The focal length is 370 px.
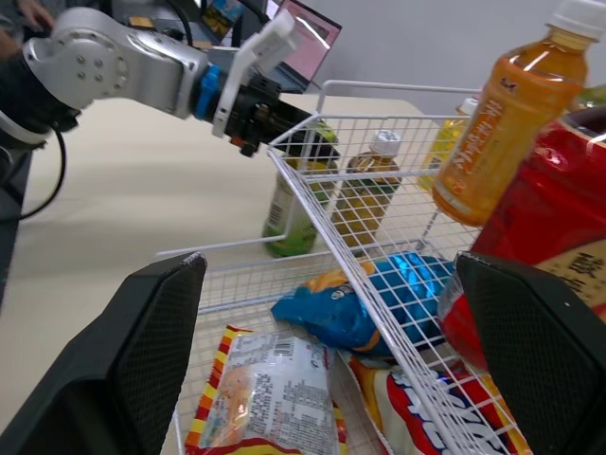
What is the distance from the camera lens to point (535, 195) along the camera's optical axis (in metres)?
0.144

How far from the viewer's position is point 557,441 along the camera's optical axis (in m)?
0.065

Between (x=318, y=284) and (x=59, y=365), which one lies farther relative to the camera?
(x=318, y=284)

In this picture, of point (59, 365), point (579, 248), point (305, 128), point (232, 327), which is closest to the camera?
point (59, 365)

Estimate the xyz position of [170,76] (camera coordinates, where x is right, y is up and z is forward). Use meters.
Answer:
(-0.111, 0.126, 0.302)

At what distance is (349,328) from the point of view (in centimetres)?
25.3

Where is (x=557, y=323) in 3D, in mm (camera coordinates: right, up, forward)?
(45, -17, 66)

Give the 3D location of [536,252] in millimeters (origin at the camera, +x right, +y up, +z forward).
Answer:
(93, -9, 147)

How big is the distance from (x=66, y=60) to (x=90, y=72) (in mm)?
16

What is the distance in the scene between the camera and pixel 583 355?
0.060 m

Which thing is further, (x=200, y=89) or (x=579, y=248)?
(x=200, y=89)

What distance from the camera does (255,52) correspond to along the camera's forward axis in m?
0.289

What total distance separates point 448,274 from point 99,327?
0.287 meters

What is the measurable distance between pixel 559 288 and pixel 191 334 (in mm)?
81

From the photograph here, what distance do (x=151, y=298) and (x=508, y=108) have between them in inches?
9.40

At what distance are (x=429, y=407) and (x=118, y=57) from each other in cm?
31.1

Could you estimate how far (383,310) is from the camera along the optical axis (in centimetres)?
18.4

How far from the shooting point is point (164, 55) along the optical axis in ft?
0.968

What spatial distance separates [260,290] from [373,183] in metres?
0.157

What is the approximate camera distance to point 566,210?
134mm

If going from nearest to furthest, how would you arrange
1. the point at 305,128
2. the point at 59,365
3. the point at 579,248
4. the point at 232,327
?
the point at 59,365 → the point at 579,248 → the point at 305,128 → the point at 232,327

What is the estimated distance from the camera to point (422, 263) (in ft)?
1.003

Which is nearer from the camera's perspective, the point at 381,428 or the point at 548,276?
the point at 548,276
